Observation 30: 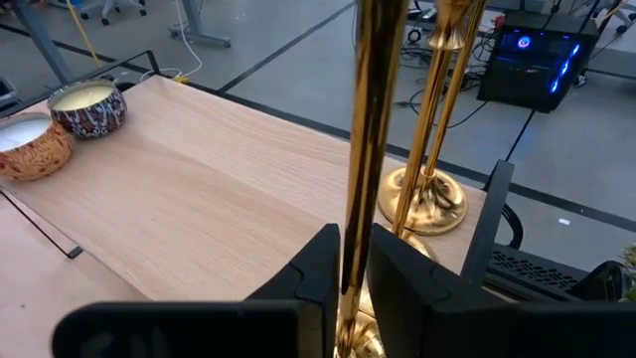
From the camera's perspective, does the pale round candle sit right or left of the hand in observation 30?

left

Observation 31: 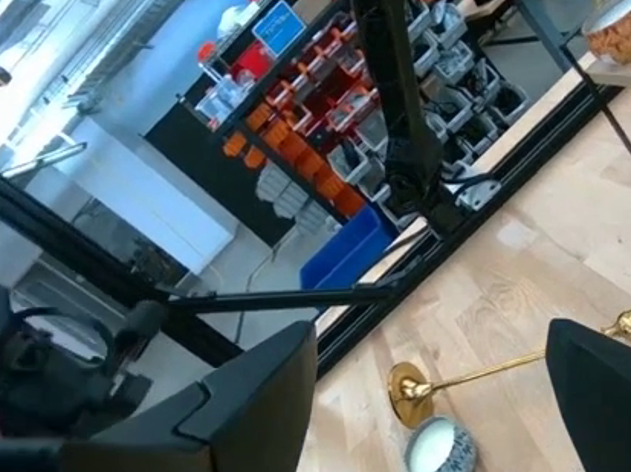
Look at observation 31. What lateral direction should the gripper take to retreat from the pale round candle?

left

